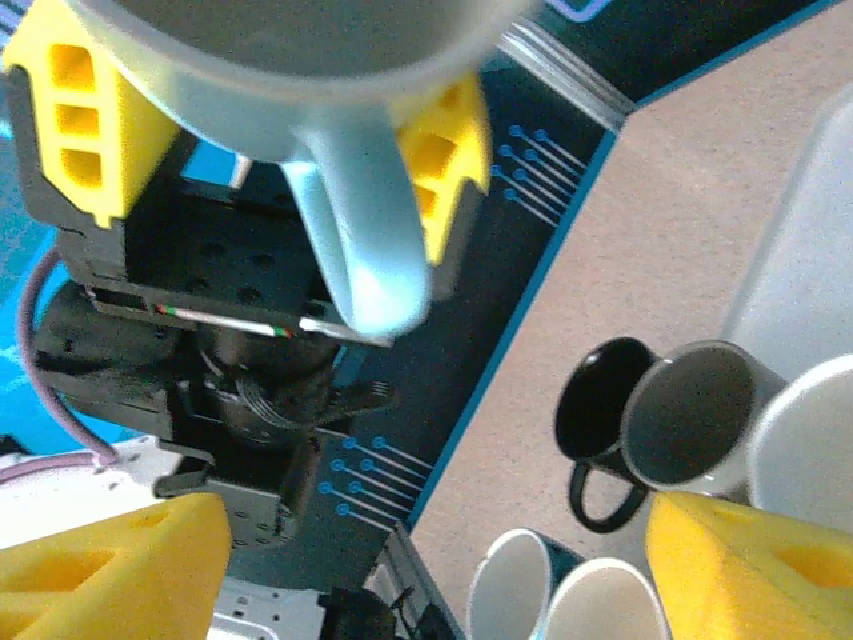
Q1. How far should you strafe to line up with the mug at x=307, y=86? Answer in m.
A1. Left: 0.017 meters

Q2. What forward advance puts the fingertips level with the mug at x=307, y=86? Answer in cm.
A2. 0.6 centimeters

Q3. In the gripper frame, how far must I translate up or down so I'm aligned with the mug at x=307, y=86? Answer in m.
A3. Up: 0.070 meters

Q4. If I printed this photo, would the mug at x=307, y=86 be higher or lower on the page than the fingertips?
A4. Higher

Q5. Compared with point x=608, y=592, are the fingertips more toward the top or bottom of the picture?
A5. Top

